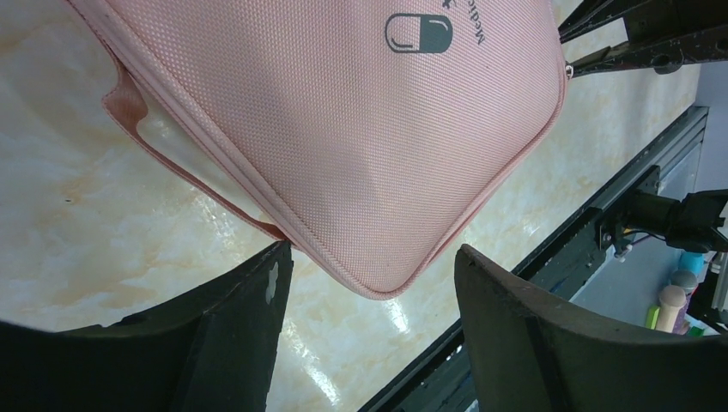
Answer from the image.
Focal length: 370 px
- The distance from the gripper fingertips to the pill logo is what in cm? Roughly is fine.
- approximately 10 cm
